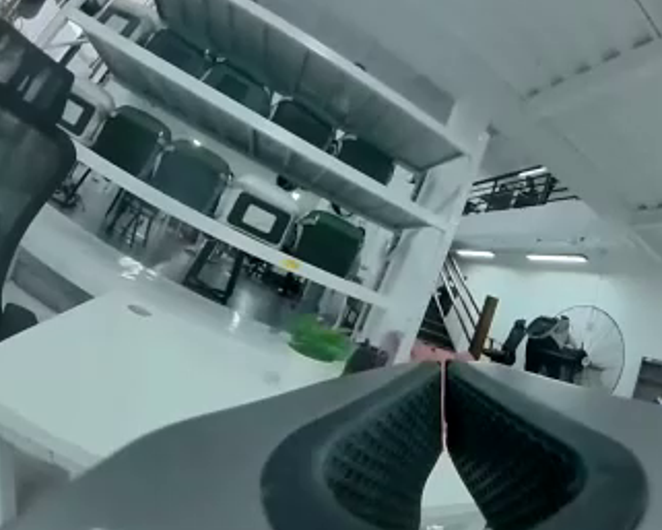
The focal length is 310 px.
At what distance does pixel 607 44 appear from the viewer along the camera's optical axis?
1098mm

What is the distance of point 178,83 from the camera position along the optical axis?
1.101m

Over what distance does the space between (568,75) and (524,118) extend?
543mm

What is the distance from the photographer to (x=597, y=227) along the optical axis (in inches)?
136.66

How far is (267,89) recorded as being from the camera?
1.291 metres

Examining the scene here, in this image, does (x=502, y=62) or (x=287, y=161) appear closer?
(x=287, y=161)

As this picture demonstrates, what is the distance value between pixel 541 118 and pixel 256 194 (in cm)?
219.7

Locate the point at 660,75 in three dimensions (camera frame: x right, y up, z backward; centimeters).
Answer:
(202.6, 118.1, -99.6)

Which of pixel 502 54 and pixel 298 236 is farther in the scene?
pixel 502 54

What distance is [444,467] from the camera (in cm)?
54.5

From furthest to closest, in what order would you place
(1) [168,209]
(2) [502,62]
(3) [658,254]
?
(3) [658,254] → (2) [502,62] → (1) [168,209]

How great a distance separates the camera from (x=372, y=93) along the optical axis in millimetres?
1342

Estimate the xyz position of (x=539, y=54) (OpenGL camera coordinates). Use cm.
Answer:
(136.6, 146.9, -151.2)

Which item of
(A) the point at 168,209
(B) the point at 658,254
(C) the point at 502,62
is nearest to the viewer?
(A) the point at 168,209

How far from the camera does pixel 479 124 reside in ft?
6.332

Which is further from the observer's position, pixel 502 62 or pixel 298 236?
pixel 502 62

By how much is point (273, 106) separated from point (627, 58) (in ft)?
6.850

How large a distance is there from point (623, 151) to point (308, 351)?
302.1cm

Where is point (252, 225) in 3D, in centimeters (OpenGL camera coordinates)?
(-32.6, 15.5, -134.1)

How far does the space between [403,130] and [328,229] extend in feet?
2.268

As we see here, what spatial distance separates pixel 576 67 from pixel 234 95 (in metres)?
2.170

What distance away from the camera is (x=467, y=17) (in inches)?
62.06

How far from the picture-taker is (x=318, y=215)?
4.599 ft
